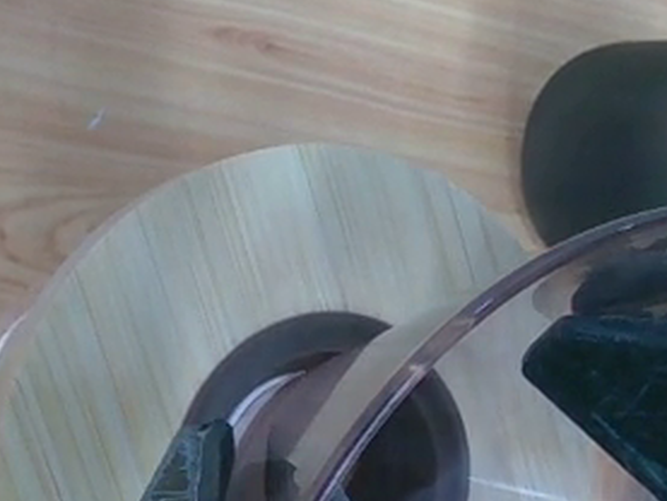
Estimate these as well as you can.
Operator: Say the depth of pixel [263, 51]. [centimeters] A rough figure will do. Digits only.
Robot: 34
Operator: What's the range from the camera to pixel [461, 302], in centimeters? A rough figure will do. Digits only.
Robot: 16
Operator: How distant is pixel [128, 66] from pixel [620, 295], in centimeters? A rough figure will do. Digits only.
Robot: 21
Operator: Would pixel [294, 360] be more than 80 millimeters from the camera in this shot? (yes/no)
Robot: Yes
